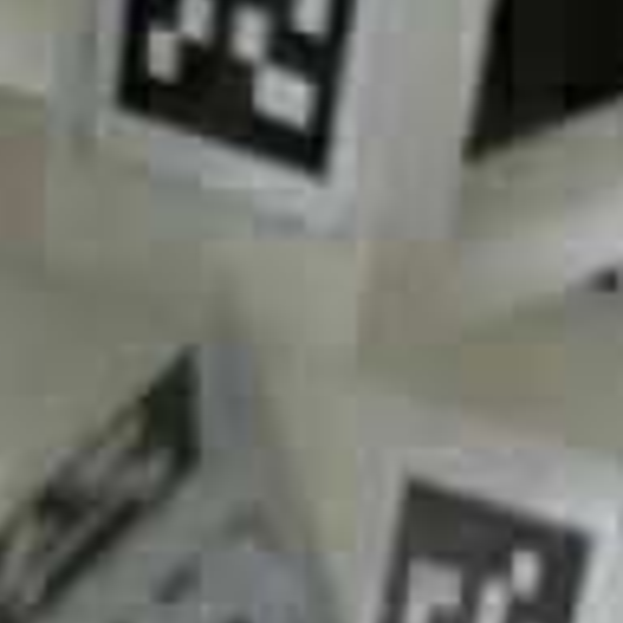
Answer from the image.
how far is the surface at column 87, row 210 from the surface at column 619, row 418 in real life Answer: 5.7 cm.
The surface at column 87, row 587 vs the surface at column 301, row 113: is the first one farther from the camera? Answer: No.
Estimate the camera's range to the surface at column 366, row 9. Answer: 9.1 cm.
